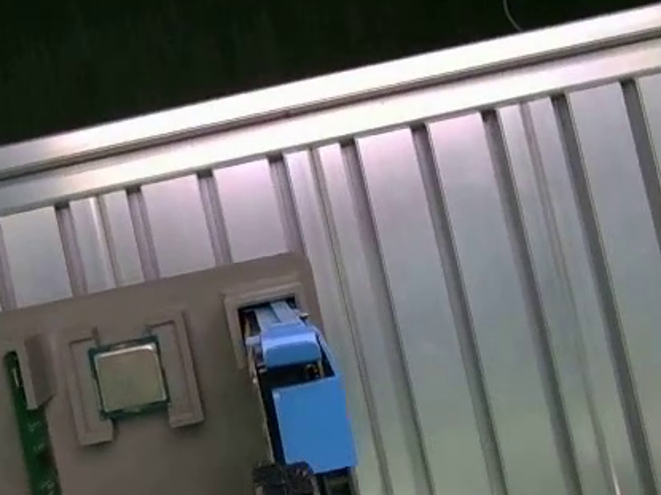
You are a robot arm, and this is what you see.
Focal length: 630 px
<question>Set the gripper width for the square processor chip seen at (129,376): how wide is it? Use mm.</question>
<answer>35 mm</answer>
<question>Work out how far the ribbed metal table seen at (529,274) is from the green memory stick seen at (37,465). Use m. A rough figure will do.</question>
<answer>0.28 m</answer>
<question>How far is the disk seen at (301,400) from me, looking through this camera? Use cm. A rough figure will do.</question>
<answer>19 cm</answer>
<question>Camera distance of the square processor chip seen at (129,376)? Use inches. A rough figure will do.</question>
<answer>13 in</answer>
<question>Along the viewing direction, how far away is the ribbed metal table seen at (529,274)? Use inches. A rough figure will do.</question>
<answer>13 in</answer>
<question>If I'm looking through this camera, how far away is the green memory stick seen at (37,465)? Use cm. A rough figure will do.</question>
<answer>31 cm</answer>
